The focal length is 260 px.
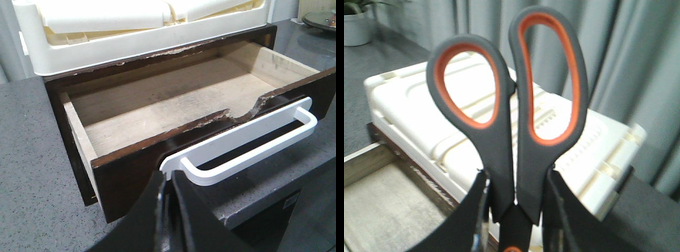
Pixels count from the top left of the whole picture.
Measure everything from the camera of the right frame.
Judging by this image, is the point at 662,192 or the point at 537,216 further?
the point at 662,192

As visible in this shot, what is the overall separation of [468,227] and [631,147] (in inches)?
13.63

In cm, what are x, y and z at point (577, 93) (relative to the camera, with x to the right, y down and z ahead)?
(2.9, -1.1, 11.1)

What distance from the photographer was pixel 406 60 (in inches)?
35.07

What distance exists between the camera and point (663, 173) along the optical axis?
0.550 metres

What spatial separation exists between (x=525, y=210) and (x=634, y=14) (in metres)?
0.461

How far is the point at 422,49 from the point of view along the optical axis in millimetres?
967

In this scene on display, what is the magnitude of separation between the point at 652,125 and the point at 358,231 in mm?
538

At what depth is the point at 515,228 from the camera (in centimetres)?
11.3

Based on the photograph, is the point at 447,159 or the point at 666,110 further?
the point at 666,110

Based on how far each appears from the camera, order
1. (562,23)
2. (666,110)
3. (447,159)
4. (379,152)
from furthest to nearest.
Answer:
(666,110) → (379,152) → (447,159) → (562,23)

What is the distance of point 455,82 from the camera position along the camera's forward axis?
0.413m

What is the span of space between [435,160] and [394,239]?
14.0 centimetres

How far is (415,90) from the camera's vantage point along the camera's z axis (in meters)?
0.373

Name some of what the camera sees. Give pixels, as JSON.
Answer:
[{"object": "scissors", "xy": [512, 132]}]

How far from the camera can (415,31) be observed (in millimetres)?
949

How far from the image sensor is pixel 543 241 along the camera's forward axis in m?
0.108

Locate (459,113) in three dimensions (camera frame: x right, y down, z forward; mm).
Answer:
(-21, -3, 107)
